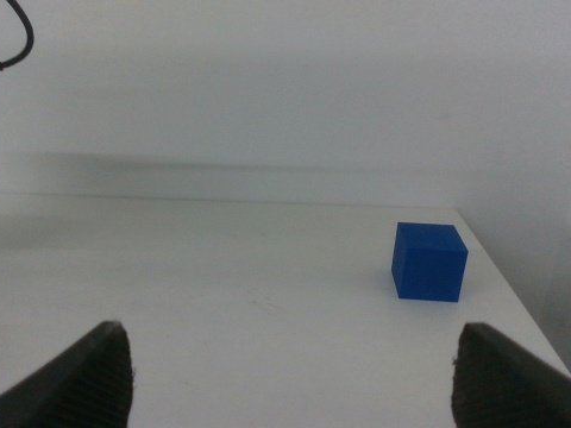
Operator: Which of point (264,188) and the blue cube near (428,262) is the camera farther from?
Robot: point (264,188)
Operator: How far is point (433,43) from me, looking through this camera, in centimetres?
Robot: 62.2 centimetres
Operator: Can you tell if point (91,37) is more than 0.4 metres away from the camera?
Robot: yes
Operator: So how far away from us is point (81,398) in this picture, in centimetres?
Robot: 8.9 centimetres
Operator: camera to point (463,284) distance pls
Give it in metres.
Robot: 0.516 metres
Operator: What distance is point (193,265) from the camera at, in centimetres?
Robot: 52.1 centimetres
